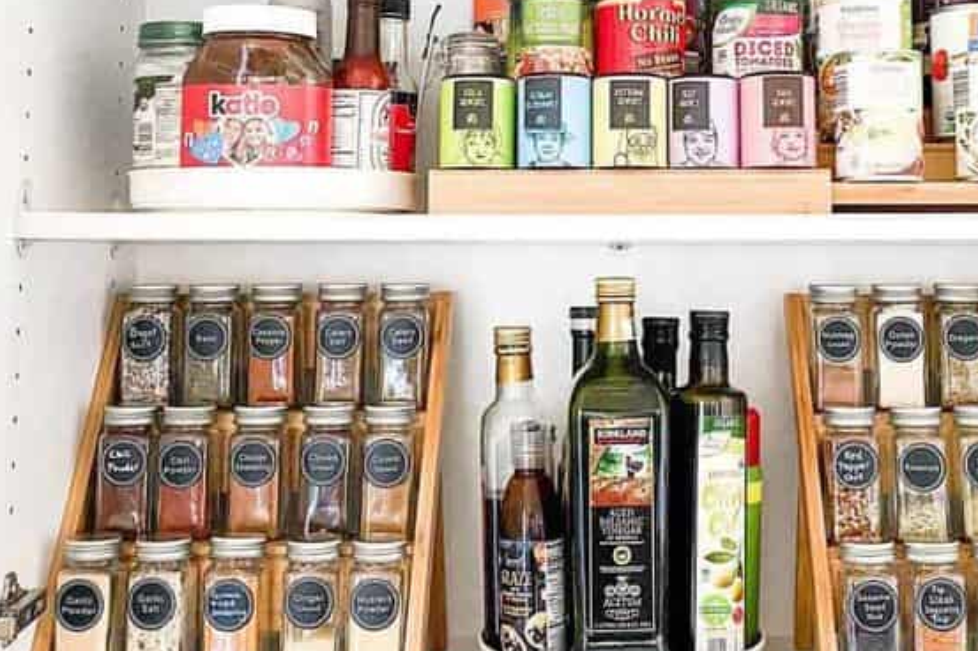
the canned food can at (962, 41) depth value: 1.79m.
